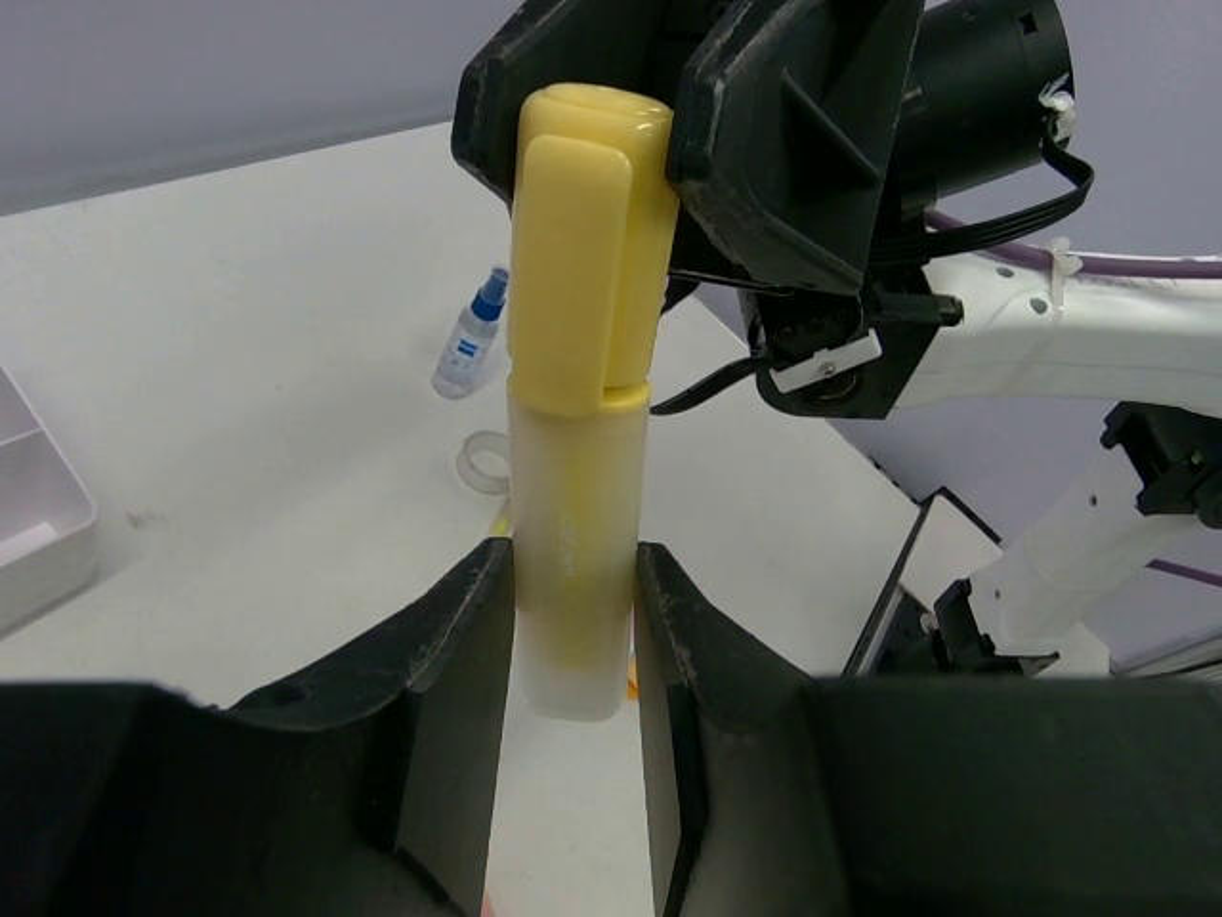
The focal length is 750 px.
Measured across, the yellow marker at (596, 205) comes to 2 centimeters.
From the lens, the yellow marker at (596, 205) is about 10 centimeters away.
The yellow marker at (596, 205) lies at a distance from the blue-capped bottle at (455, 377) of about 52 centimeters.
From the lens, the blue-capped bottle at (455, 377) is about 61 centimeters away.
